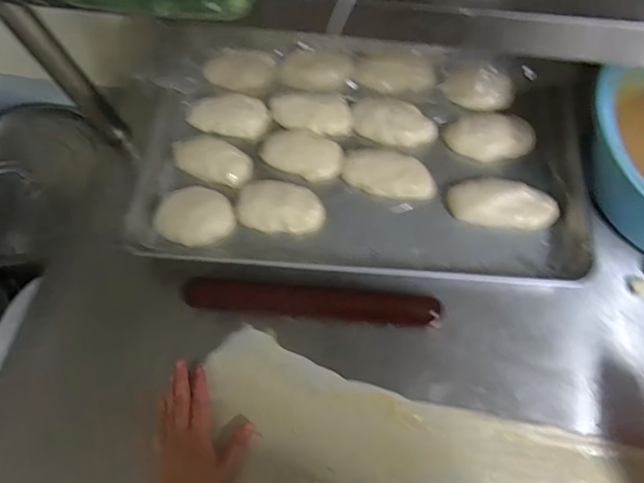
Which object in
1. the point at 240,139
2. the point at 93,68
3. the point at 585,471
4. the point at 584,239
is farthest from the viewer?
the point at 93,68

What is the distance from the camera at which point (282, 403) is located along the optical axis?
53.1cm

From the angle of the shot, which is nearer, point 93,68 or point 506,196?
point 506,196

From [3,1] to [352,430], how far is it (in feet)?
2.014

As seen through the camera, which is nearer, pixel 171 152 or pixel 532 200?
pixel 532 200

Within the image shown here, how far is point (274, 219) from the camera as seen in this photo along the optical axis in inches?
23.74

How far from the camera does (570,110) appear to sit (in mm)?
613

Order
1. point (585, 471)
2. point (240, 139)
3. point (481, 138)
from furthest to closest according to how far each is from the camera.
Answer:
point (240, 139)
point (481, 138)
point (585, 471)

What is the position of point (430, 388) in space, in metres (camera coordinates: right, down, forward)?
(0.132, 0.180, 0.535)

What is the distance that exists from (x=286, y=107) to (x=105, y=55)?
0.656 metres

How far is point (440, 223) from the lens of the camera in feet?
1.973

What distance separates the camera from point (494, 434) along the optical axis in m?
0.508

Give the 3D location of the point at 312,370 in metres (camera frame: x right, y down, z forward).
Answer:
(-0.012, 0.161, 0.546)

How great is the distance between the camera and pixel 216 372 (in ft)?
1.761

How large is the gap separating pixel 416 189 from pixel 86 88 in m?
0.485

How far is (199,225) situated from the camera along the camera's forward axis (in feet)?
2.025

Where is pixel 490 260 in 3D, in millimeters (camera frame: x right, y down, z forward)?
(229, 25, 596)

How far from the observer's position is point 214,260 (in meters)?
0.572

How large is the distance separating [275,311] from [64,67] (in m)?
0.423

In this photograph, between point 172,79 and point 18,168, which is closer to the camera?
point 172,79

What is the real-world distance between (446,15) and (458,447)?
1.491ft

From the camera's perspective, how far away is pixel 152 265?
576mm

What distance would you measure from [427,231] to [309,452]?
1.043 feet
